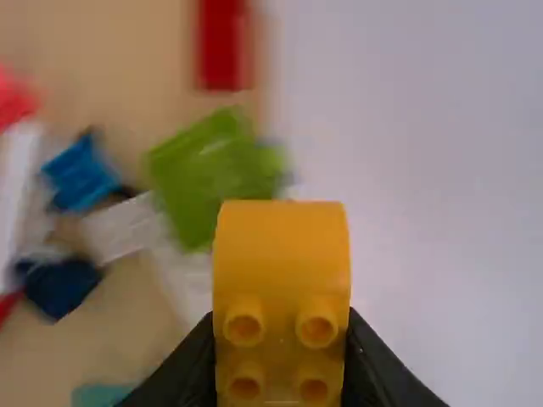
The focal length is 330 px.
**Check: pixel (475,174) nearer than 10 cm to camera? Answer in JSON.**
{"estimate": false}

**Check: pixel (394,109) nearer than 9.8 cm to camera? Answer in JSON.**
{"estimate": false}

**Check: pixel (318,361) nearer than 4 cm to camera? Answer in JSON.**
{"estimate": false}

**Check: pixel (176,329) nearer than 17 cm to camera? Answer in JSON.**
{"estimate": false}

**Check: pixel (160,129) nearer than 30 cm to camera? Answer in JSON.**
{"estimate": true}

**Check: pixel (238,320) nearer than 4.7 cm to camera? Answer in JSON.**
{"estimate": false}

